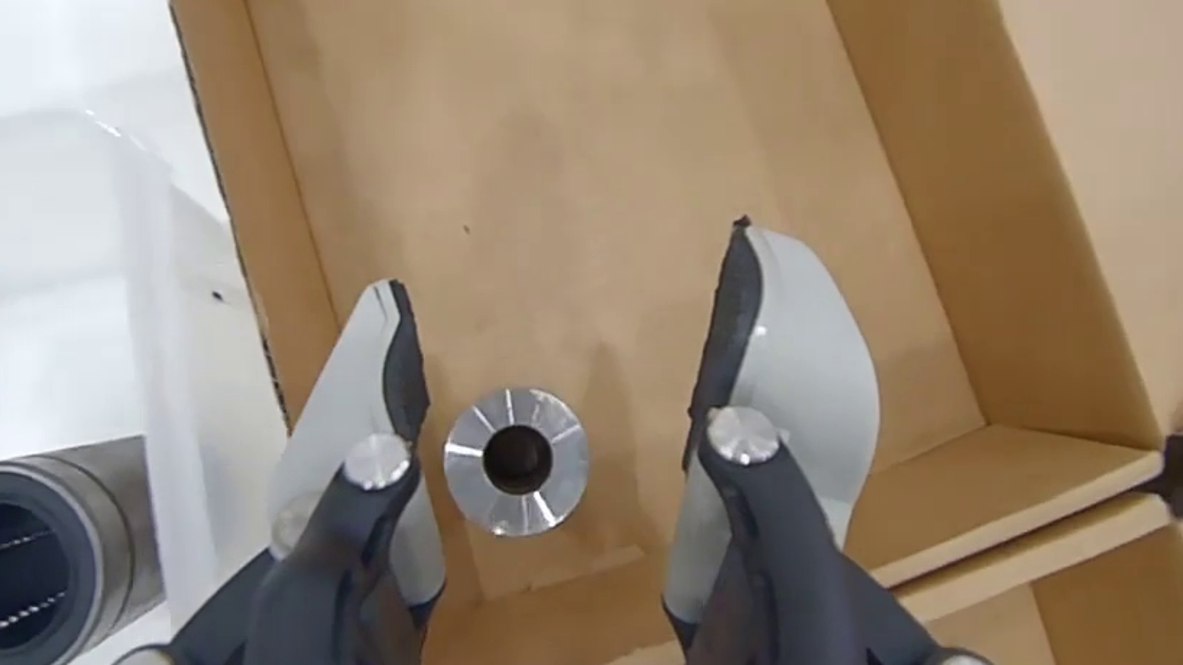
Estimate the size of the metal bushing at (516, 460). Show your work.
Real size ≈ 3.7 cm
Edge pixels: (516, 388), (516, 535)
Apparent size = 535 - 388 = 147 px
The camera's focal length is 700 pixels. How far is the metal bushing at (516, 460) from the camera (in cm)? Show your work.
Depth = focal length × real size / apparent size = 700 × 3.7 / 147 = 17.6 cm
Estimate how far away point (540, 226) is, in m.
0.237
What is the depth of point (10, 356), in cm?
22.5
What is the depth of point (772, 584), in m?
0.072
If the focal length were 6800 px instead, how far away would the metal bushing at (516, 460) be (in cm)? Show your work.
Depth = focal length × real size / apparent size = 6800 × 3.7 / 147 = 171.2 cm
